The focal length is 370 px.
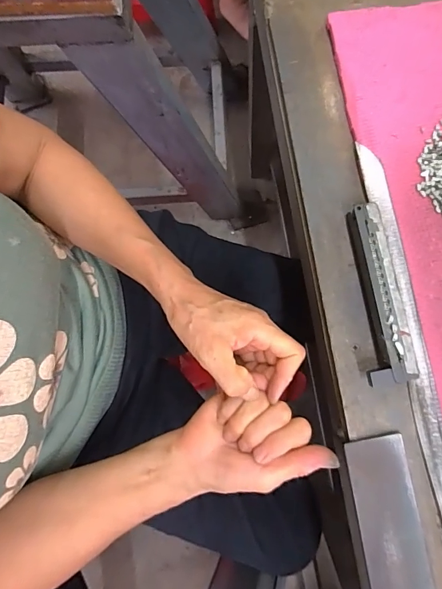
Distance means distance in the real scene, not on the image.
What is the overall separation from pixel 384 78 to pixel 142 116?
1.357 ft

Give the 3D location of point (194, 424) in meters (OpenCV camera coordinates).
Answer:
(-0.019, 0.109, 0.342)

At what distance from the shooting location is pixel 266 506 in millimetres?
517

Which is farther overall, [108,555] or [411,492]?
[108,555]

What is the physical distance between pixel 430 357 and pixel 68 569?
1.135ft

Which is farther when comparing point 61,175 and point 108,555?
point 108,555

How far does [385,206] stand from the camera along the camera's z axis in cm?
32.1

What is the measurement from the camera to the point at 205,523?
1.730 feet

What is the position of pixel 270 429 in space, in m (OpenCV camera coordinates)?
(0.042, 0.104, 0.309)

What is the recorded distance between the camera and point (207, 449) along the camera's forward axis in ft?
1.083

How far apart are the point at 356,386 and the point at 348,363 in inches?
0.80

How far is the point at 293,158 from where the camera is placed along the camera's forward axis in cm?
35.1

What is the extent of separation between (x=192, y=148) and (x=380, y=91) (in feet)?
1.447

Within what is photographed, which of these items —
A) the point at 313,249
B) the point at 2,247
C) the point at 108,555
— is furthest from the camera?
the point at 108,555

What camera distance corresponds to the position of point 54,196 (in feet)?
1.130

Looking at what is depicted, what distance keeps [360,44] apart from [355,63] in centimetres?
2.2

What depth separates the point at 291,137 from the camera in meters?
0.349

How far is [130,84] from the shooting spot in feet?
1.786

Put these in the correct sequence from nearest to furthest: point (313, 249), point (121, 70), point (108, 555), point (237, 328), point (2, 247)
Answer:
1. point (2, 247)
2. point (237, 328)
3. point (313, 249)
4. point (121, 70)
5. point (108, 555)

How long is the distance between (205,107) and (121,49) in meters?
0.593

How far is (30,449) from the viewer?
0.296 meters

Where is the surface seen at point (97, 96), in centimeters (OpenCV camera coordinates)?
(-35.3, -58.5, 106.3)

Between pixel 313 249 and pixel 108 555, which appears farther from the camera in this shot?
pixel 108 555
